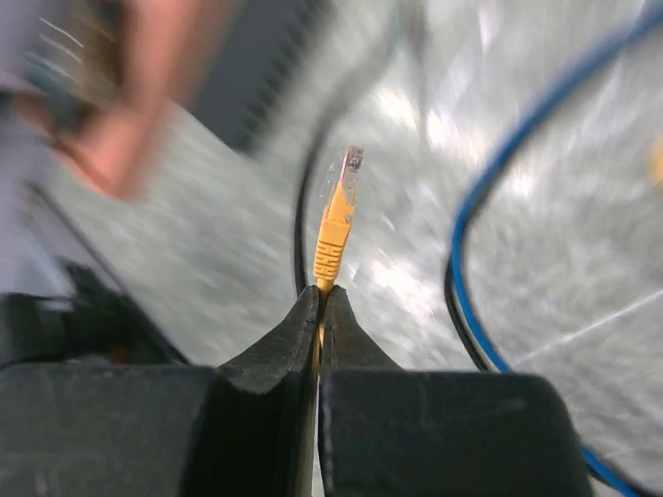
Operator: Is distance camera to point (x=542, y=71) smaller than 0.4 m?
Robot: yes
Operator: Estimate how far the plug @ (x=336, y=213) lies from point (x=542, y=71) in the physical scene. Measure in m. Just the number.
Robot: 0.234
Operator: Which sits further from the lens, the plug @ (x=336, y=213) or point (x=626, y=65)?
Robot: point (x=626, y=65)
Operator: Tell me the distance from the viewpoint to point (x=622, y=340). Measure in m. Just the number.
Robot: 0.257
